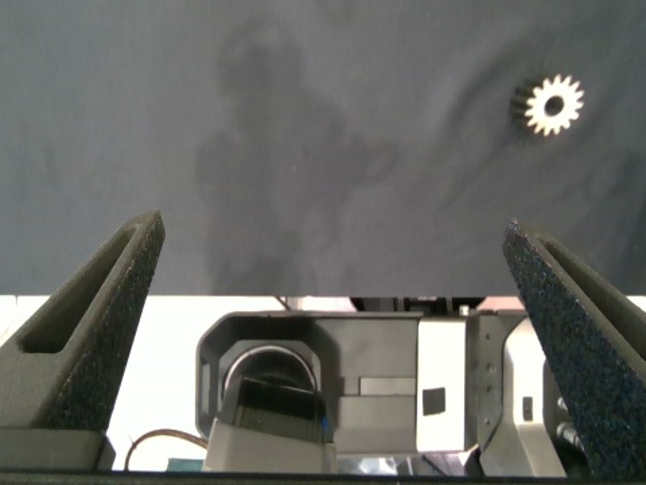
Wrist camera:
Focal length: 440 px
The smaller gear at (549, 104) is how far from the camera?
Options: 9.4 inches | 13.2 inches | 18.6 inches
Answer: 13.2 inches
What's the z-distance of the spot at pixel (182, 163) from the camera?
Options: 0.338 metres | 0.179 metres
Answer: 0.338 metres
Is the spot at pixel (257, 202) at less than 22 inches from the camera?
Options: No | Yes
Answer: Yes
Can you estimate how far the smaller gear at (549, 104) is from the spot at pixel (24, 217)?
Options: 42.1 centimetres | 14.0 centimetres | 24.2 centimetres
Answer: 42.1 centimetres
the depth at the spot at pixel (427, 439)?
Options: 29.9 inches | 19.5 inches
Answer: 19.5 inches
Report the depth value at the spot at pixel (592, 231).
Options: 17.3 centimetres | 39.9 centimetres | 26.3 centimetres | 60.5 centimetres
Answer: 39.9 centimetres
